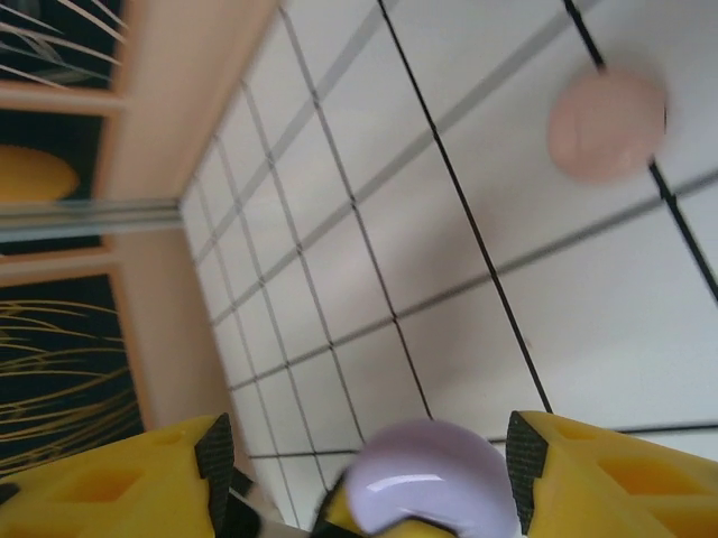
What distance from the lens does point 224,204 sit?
0.566 m

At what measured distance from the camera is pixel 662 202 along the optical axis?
195 millimetres

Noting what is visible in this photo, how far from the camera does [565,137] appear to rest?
0.205 metres

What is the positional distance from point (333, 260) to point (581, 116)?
0.795 feet

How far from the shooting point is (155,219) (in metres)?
0.748

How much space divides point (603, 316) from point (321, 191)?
9.94 inches

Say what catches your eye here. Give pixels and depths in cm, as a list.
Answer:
- round pale pink disc (606,123): 19.0 cm
- purple case (431,476): 11.4 cm

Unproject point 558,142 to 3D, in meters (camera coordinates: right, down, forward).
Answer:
(0.095, -0.062, 0.209)

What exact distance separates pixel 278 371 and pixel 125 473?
460 mm

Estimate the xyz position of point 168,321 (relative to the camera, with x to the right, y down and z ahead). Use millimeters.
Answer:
(-308, 77, 716)

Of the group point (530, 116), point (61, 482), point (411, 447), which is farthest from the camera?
point (530, 116)

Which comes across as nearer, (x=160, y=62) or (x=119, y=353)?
(x=160, y=62)

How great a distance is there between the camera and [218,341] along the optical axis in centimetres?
66.1

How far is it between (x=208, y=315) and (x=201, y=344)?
7.7cm

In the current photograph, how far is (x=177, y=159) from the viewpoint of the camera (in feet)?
2.125

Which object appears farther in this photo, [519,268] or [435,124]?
[435,124]

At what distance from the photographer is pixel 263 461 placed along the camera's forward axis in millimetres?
598

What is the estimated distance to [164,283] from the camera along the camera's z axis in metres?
0.732
